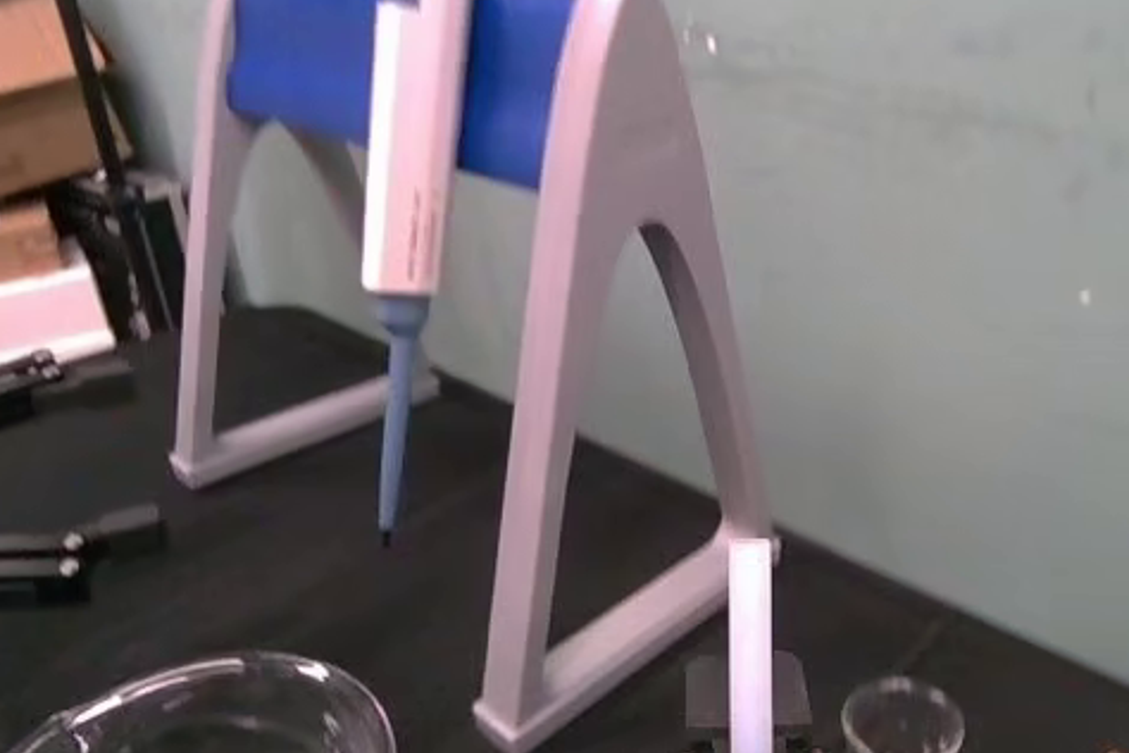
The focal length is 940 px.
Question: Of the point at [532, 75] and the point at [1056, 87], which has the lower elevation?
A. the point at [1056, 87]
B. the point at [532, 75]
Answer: A.

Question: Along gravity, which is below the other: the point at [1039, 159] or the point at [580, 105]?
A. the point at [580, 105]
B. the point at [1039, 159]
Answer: B.

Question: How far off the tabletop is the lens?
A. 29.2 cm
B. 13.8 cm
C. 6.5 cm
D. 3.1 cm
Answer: A.

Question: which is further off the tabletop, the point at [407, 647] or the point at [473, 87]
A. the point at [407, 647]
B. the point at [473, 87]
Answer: B.

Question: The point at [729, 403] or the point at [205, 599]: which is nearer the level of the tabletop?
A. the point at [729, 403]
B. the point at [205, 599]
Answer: B.

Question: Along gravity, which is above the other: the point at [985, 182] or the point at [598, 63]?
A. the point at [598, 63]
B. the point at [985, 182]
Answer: A.

